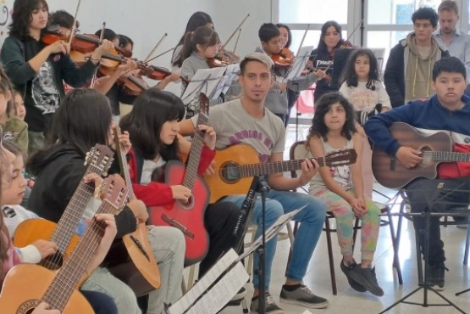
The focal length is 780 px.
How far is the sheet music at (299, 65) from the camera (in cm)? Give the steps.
Endpoints: (307, 46), (292, 80)
True span ≈ 31.9 cm
Span in the image = √((307 - 292)² + (80 - 46)²) = 37 px
Depth = focal length · true span / span in the image = 780 · 31.9 / 37 = 672.5 cm
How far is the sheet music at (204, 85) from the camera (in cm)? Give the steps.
Endpoints: (184, 103), (225, 67)
True span ≈ 36.2 cm
Span in the image = √((225 - 184)² + (103 - 67)²) = 55 px
Depth = focal length · true span / span in the image = 780 · 36.2 / 55 = 513.4 cm
